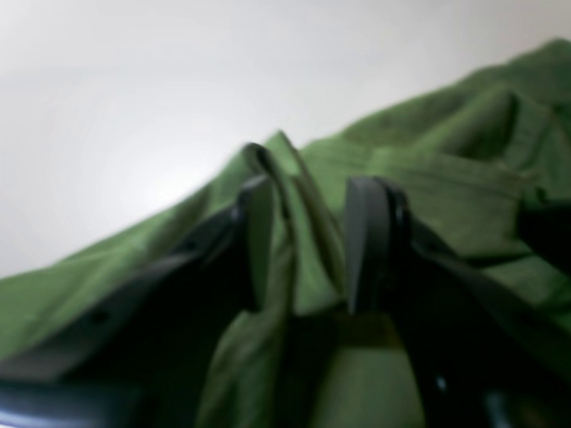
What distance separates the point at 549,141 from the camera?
182 mm

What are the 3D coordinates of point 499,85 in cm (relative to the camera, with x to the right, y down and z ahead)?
(13.8, -8.3, 19.6)

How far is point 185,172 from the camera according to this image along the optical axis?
0.830 feet

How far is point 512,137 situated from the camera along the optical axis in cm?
19.1

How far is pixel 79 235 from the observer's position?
0.833 ft

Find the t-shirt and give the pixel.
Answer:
(307, 238)

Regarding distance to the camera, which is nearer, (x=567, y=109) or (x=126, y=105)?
(x=567, y=109)

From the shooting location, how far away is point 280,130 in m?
0.249

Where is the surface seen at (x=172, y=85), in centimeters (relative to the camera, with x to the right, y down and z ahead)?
(-9.4, -10.8, 28.2)

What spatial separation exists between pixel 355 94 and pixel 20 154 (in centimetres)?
28.6

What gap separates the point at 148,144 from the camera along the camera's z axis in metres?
0.268

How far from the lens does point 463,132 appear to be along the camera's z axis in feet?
0.618

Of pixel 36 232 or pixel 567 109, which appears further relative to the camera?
pixel 36 232

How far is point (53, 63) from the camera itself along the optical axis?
0.323 m

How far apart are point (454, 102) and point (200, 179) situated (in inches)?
7.31

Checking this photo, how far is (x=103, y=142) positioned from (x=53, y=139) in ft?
0.163

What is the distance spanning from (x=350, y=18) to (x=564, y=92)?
0.556ft
